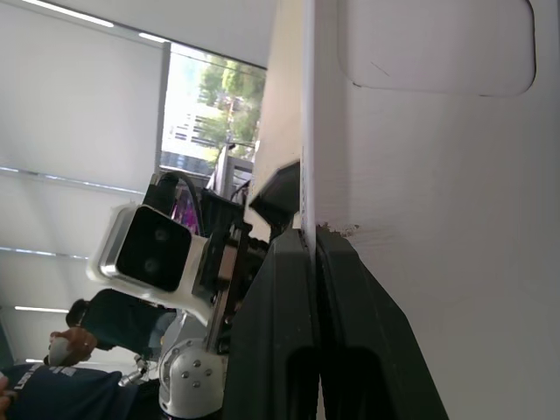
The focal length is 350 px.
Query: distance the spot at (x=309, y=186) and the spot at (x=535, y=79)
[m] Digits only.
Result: 0.103
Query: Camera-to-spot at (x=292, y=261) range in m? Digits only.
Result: 0.073
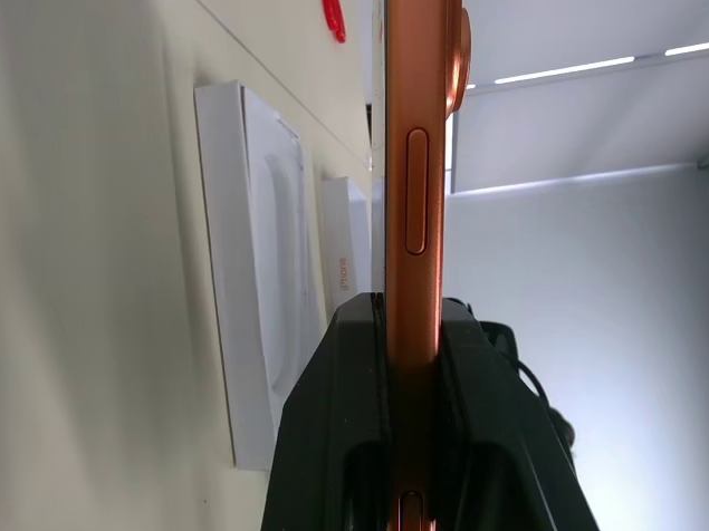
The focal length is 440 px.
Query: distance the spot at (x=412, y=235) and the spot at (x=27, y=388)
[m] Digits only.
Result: 0.107
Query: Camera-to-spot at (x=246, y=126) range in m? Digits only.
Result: 0.213
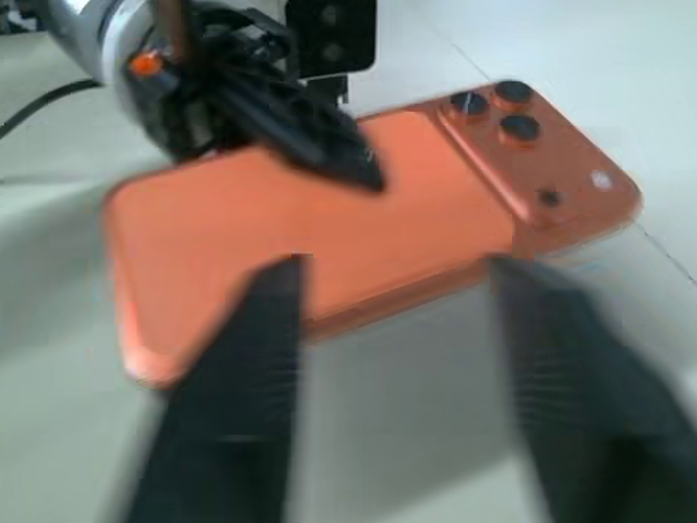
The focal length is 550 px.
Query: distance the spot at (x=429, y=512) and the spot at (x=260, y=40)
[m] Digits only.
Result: 0.175
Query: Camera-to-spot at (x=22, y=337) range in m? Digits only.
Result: 0.242
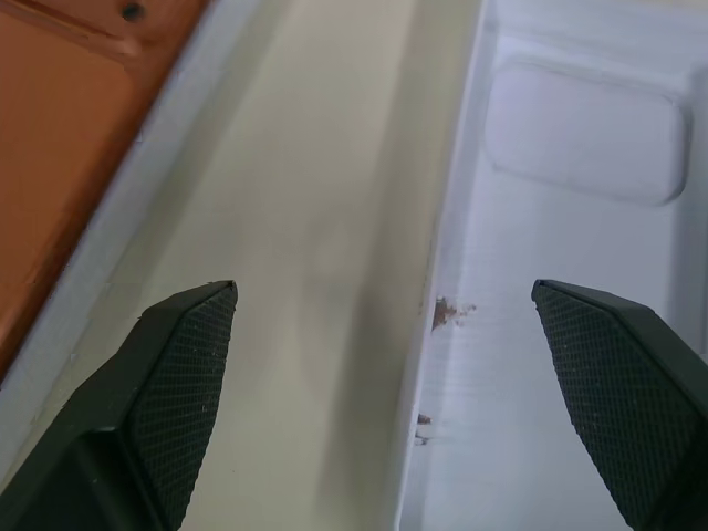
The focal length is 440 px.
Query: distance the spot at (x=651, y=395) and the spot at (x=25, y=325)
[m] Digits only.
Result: 0.136
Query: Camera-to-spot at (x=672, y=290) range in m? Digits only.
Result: 0.160
